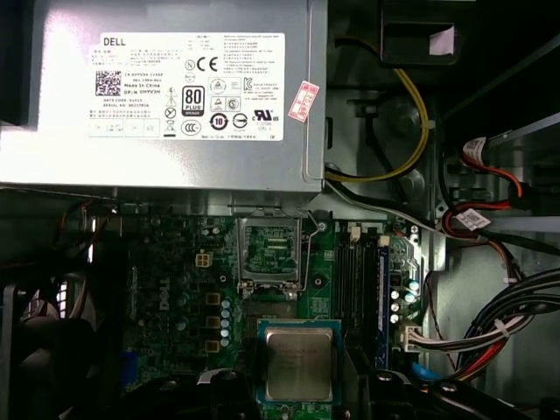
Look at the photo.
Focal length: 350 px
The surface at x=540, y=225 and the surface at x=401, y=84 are 15.8 centimetres apart.
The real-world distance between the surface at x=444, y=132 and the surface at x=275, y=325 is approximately 21.5 centimetres.
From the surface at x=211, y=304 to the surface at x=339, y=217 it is 12.3 centimetres.
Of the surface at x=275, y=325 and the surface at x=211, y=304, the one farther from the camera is the surface at x=211, y=304.
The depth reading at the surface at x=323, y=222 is 27.2 centimetres.
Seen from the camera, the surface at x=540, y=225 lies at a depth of 15.8 centimetres.
